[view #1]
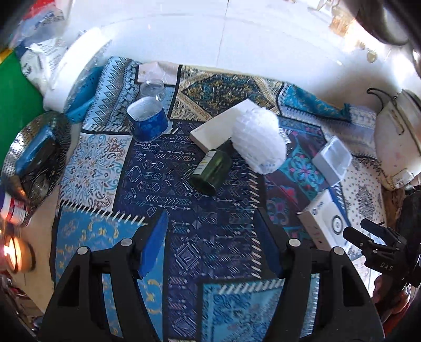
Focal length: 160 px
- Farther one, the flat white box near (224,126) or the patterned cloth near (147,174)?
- The flat white box.
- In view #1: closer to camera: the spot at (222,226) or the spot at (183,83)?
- The spot at (222,226).
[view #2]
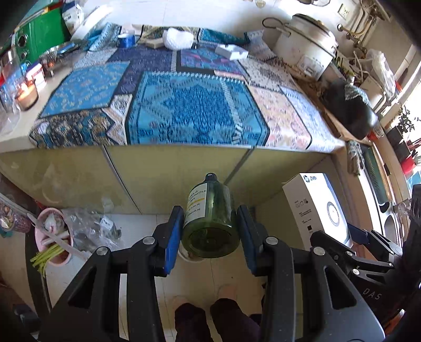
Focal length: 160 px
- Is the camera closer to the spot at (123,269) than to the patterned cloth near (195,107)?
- Yep.
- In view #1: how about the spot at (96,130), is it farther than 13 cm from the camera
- Yep.
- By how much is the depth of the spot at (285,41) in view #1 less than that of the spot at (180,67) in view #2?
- 11.4 cm.
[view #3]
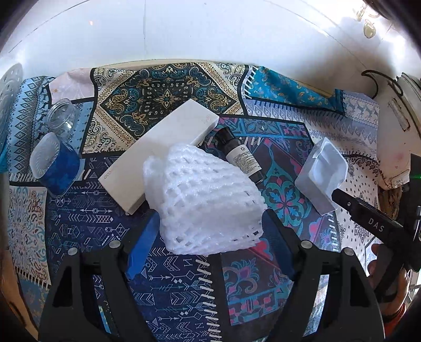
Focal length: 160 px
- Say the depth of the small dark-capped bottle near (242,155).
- Approximately 16.9 cm.
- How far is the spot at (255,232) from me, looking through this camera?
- Approximately 12.1 cm.
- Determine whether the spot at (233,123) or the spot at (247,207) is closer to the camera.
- The spot at (247,207).
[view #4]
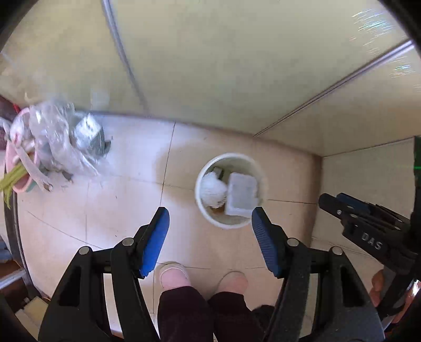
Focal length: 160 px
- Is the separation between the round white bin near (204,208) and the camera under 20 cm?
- Nope.
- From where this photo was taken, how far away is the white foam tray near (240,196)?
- Approximately 38.3 cm.
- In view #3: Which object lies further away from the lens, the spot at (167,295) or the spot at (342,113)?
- The spot at (342,113).
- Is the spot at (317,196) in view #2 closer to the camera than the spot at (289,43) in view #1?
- Yep.
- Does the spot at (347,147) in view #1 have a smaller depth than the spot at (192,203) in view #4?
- Yep.
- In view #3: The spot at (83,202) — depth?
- Approximately 13.7 cm.
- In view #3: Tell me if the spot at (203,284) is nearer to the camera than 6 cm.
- Nope.
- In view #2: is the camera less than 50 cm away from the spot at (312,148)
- Yep.
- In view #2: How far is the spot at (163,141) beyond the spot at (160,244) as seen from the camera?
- Approximately 19.1 cm.
